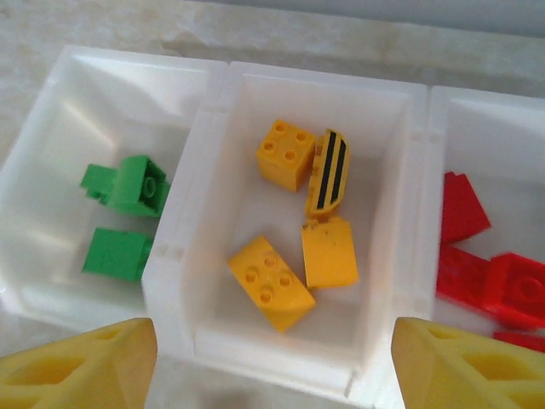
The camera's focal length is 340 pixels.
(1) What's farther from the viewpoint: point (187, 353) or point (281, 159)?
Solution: point (281, 159)
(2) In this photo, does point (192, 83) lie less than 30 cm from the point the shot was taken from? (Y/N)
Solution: Y
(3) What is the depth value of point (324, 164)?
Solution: 23.0 cm
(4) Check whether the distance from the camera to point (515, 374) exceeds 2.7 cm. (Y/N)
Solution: Y
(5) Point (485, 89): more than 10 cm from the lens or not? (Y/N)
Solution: Y
